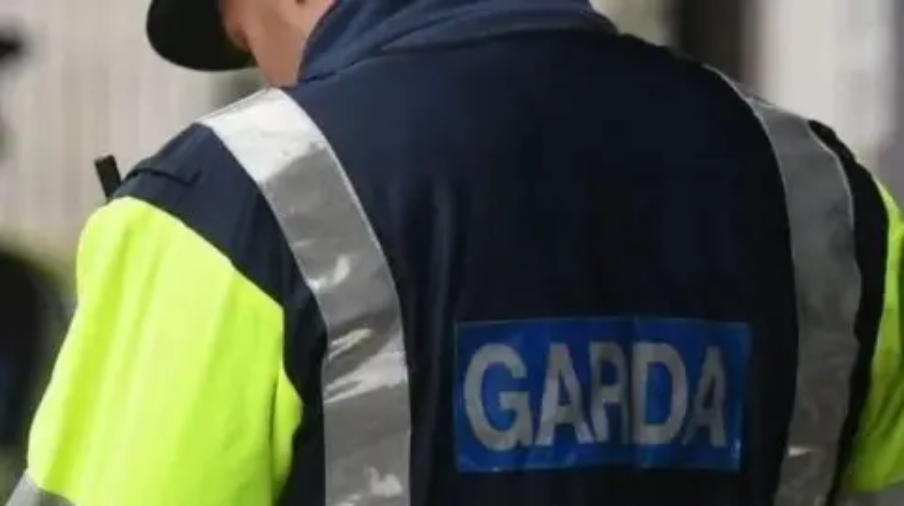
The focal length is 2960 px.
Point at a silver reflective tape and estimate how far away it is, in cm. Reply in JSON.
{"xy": [816, 300], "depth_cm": 196.3}
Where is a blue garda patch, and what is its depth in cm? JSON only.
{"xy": [601, 394], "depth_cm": 188.7}
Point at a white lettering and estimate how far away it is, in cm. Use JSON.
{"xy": [596, 395], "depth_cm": 188.6}
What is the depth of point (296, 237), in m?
1.799
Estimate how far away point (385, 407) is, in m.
1.820
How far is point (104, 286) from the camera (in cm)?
178.8
